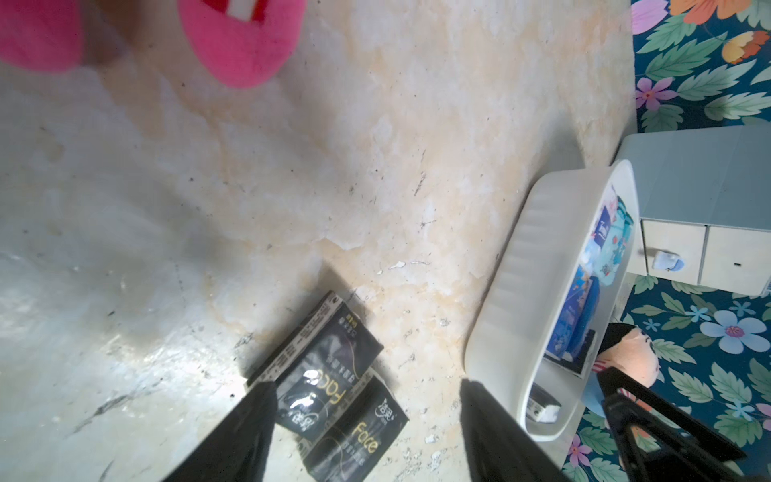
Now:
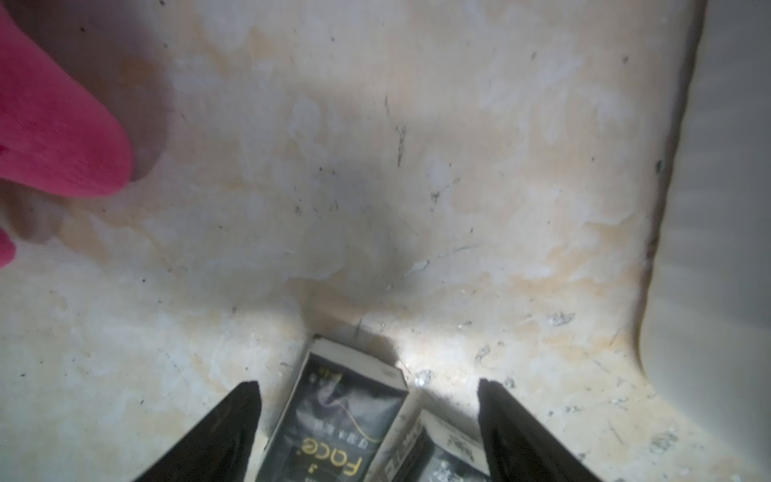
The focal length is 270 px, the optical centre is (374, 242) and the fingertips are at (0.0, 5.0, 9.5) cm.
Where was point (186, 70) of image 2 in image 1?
[324, 32]
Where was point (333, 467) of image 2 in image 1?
[325, 396]
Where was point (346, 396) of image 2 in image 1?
[355, 340]
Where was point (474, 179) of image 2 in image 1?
[441, 224]
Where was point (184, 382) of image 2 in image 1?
[181, 303]
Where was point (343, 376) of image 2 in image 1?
[357, 325]
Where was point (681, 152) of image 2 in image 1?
[507, 254]
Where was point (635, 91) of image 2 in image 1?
[502, 216]
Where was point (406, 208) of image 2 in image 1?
[408, 224]
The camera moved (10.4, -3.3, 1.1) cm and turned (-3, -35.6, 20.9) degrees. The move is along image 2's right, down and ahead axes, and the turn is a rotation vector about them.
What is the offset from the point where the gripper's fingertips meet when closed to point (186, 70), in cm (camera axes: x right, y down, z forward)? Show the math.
Same point in image 1: (324, 32)
Lens distortion: small
Without the rotation = (324, 32) rotated by (3, 35.6, -20.9) degrees = (415, 12)
Shift in x = 415 - 186 = 229 px
Pixels from centre = 415 - 374 = 41 px
Depth = (focal length × move right - pixels from centre × move ahead) / shift = (270 × 10.4 - 41 × 1.1) / 229 = (2808 - 45.1) / 229 = 2762.9 / 229 = 12.1 cm
Right of the camera ≈ -8.4 cm
Down from the camera ≈ -7.3 cm
From the fingertips = (right, down, depth) - fingertips = (-8.4, -7.3, 12.1) - (0.0, 5.0, 9.5) = (-8.4, -12.3, 2.6) cm
Between the fingers? no
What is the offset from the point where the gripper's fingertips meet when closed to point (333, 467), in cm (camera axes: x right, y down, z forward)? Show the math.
Same point in image 1: (325, 396)
Lens distortion: small
Without the rotation = (325, 396) rotated by (3, 35.6, -20.9) degrees = (564, 375)
Shift in x = 564 - 333 = 231 px
Pixels from centre = 564 - 374 = 190 px
Depth = (focal length × move right - pixels from centre × move ahead) / shift = (270 × 10.4 - 190 × 1.1) / 231 = (2808 - 209) / 231 = 2599 / 231 = 11.3 cm
Right of the camera ≈ -1.7 cm
Down from the camera ≈ 8.9 cm
From the fingertips = (right, down, depth) - fingertips = (-1.7, 8.9, 11.3) - (0.0, 5.0, 9.5) = (-1.7, 3.9, 1.8) cm
Between the fingers? no
